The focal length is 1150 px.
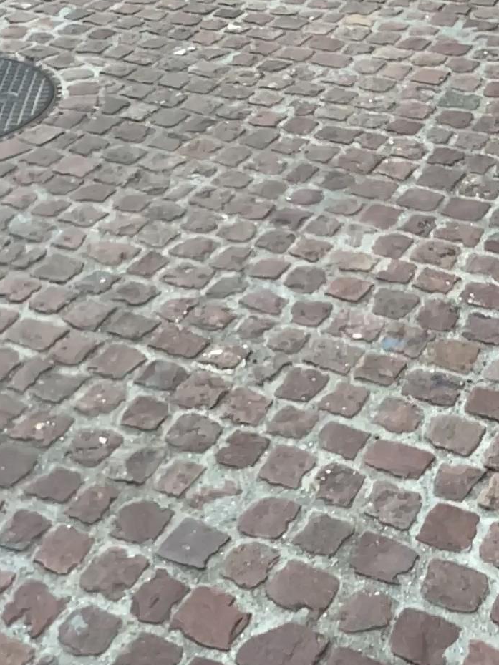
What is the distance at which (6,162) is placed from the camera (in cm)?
295

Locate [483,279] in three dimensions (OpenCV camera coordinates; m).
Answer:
(0.50, -0.11, 2.44)

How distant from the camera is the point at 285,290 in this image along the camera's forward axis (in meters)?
2.43

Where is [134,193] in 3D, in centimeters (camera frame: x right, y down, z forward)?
(-28, -34, 279)

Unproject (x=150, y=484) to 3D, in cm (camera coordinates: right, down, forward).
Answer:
(-17, 26, 196)

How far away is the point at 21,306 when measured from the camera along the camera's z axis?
2.40 m

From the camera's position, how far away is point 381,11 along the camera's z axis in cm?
373

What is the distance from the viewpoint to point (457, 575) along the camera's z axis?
1.78 metres

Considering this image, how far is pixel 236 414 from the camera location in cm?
210

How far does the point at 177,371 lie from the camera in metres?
2.21

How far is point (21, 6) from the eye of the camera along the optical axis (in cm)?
390

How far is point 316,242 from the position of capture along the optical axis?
2.58 m
